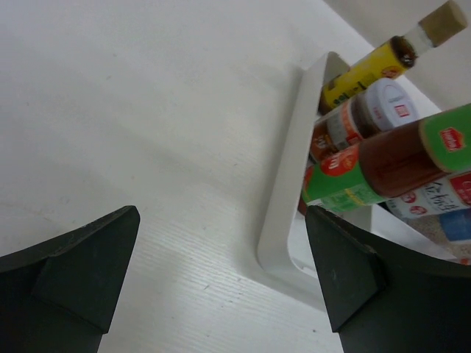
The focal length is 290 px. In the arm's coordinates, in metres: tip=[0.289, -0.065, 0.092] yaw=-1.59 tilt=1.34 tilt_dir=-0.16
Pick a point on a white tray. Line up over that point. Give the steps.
White tray: at (285, 257)
Spot straight below the gripper: (167, 241)
Offset right in the image: about 0.079 m
Offset up in the image: about -0.010 m
Image right, in the arm's axes = (cos(yaw), sin(yaw)) = (cos(-1.59), sin(-1.59)) = (-0.019, -1.000)
Image up, in the arm's axes = (-sin(yaw), cos(yaw)) = (1.000, -0.019)
Move = offset right * image right + offset up * image up = 0.079 * (-0.019, -1.000) + (-0.010) * (1.000, -0.019) = (-0.012, -0.079) m
Goal = tip + move = (0.289, -0.065) + (-0.012, -0.079) = (0.277, -0.144) m
Length of the move = sqrt((-0.012)^2 + (-0.079)^2) = 0.080 m
Lined up already (within 0.02 m)? 0.080 >= 0.02, so no
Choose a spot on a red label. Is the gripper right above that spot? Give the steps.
Red label: at (342, 162)
Spot straight below the gripper: (167, 241)
Offset right in the image: about 0.118 m
Offset up in the image: about 0.065 m
Image right, in the arm's axes = (cos(yaw), sin(yaw)) = (cos(-1.59), sin(-1.59)) = (-0.019, -1.000)
Image up, in the arm's axes = (-sin(yaw), cos(yaw)) = (1.000, -0.019)
Move = offset right * image right + offset up * image up = 0.118 * (-0.019, -1.000) + 0.065 * (1.000, -0.019) = (0.063, -0.119) m
Goal = tip + move = (0.289, -0.065) + (0.063, -0.119) = (0.352, -0.184) m
Length of the move = sqrt(0.063^2 + (-0.119)^2) = 0.135 m
Lined up (within 0.02 m)? 0.135 >= 0.02, so no
